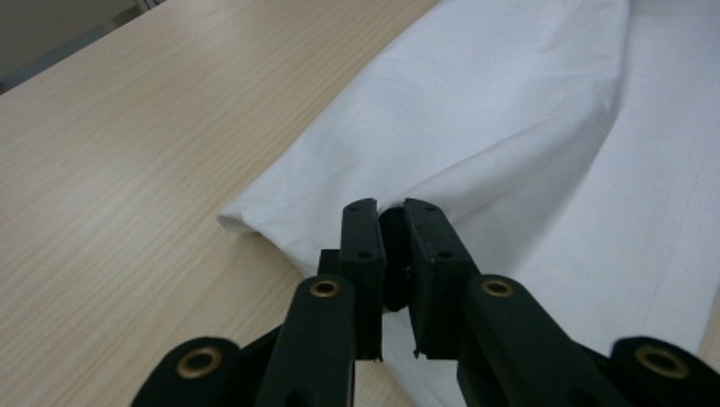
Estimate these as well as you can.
Depth of the spot at (77, 119) from the viewer?
305 mm
How far into the scene is the spot at (416, 292), counting from the camera?
89 mm
Which is at less depth: the spot at (566, 260) or the spot at (634, 321)?
The spot at (634, 321)
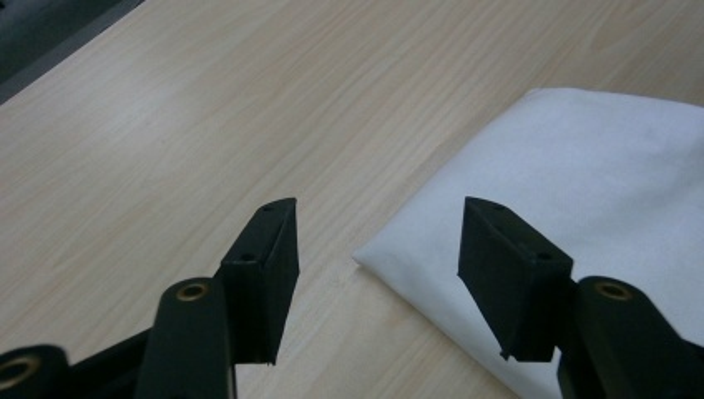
Depth of the spot at (24, 236) from the viewer?
251 mm
How far into the scene is the spot at (263, 19), counting from the camera?
311 mm
Which is at less depth: the spot at (474, 163) or the spot at (20, 223)?
The spot at (474, 163)
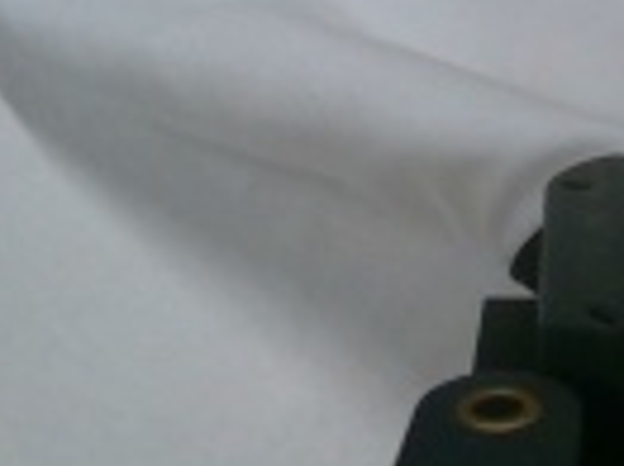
Depth of the spot at (288, 354) from the viewer?
178 mm
How far into the scene is the spot at (97, 430), counting from the camera?
182 mm
